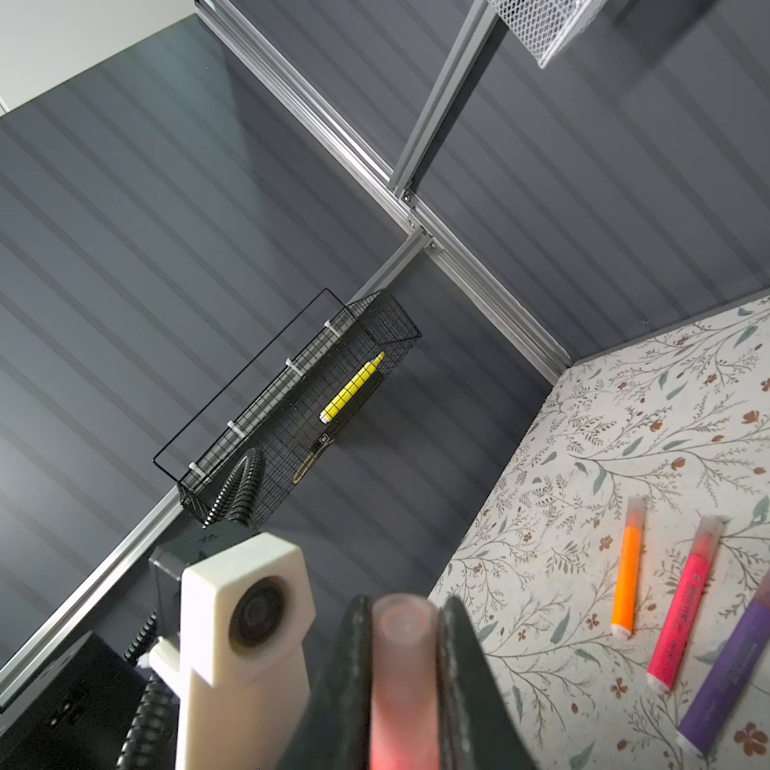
Q1. Suppose the image is rotated 180 degrees. Which of the purple pen seen at column 714, row 701 or the orange pen seen at column 633, row 533 would end up nearer the bottom edge?
A1. the orange pen

Q2. In a Cartesian frame with y pointing up over the image, would subtracting the y of the purple pen seen at column 714, row 701 from the y of the orange pen seen at column 633, row 533 give a negative or positive number?
A2. positive

Q3. As the wrist camera sees it, which direction, left or right, brings the gripper toward contact with the pink pen seen at column 671, row 643?
A3. right

Q4. Which way, right or left, is the correct direction to pan the camera to centre the pink pen seen at column 671, row 643?
A4. right

